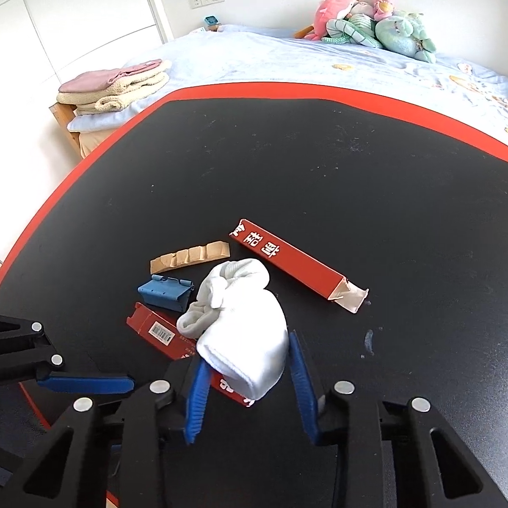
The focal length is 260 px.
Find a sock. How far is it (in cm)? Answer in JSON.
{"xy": [241, 330], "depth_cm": 10.1}
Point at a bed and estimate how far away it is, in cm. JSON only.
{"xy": [334, 63], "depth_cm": 56.9}
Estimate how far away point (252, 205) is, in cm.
19.8
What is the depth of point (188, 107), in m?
0.340
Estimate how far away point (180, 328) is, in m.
0.124
